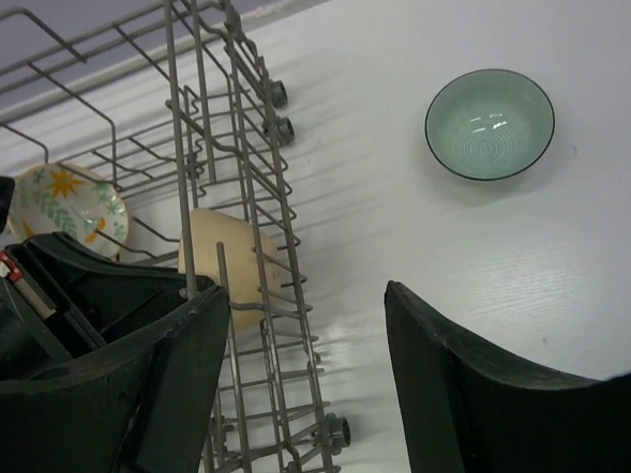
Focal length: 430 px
[request] Please give distance of the spot at (229, 455) from the spot at (422, 72). Use m. Round it.
[reply] The distance is about 0.45 metres.
[request] Between the spot at (229, 455) and the spot at (23, 271), which is nearer the lens?
[reply] It's the spot at (23, 271).
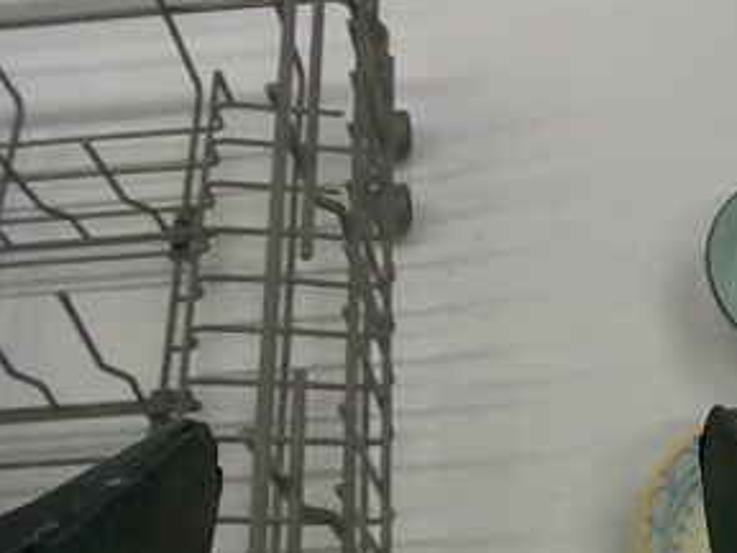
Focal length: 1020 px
[request] Please give distance of the spot at (592, 154) from the spot at (14, 208). Use m. Round it.
[reply] The distance is about 0.34 metres.
[request] Between the spot at (14, 208) and the spot at (316, 372), which is nearer the lens?
[reply] It's the spot at (316, 372).
